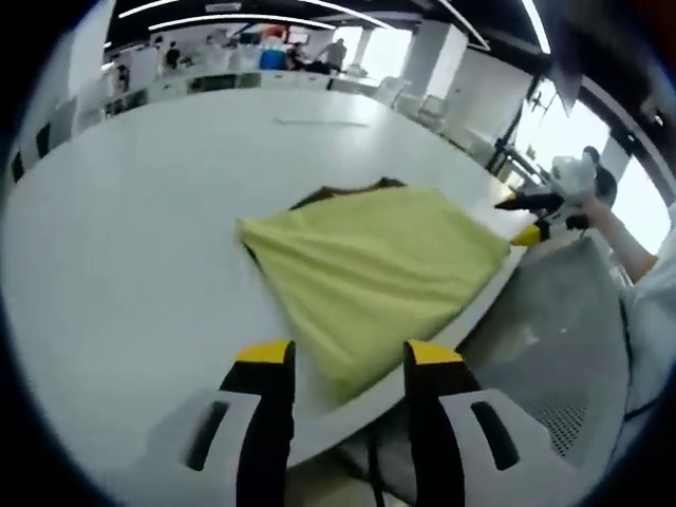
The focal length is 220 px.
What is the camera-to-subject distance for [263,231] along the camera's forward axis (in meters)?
0.220

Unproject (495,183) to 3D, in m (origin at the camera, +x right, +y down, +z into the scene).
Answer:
(0.540, -0.237, 0.657)

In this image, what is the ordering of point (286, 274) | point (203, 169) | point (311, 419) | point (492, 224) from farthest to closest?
point (492, 224) → point (203, 169) → point (286, 274) → point (311, 419)

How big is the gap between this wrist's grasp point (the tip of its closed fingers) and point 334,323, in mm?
55

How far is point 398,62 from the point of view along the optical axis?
13.919 feet

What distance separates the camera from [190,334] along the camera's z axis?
0.138 m

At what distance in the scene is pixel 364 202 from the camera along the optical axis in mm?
314

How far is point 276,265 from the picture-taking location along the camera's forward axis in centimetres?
19.9

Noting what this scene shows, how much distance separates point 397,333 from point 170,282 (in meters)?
0.216

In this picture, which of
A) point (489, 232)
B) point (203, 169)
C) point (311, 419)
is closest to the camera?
point (311, 419)

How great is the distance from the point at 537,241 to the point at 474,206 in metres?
0.204

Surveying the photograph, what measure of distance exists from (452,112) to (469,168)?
484.1 centimetres

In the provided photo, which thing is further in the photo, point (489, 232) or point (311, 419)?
point (489, 232)

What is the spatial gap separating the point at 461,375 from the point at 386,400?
3.87 inches

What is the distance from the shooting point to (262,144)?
1.240 feet

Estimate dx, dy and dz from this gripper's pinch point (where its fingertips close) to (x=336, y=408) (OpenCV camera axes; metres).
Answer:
(-0.005, 0.066, 0.010)

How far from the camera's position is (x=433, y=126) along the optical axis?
122.40 inches

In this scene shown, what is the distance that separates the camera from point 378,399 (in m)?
0.145

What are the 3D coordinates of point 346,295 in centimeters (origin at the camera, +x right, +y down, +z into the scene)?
(0.0, 4.2, 20.1)

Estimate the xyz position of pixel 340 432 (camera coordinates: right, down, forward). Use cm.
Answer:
(-0.5, 13.3, 12.1)

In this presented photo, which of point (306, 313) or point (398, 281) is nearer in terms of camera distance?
point (306, 313)

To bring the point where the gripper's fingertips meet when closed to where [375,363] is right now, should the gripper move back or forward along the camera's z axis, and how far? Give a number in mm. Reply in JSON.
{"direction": "forward", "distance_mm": 37}

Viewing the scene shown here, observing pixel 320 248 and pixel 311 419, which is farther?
pixel 320 248

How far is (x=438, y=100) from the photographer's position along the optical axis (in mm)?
2970

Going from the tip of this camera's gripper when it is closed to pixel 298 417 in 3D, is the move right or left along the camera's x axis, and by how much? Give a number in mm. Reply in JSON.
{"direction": "left", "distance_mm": 32}

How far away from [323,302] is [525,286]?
35.1 centimetres

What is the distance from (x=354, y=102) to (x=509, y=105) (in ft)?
14.704
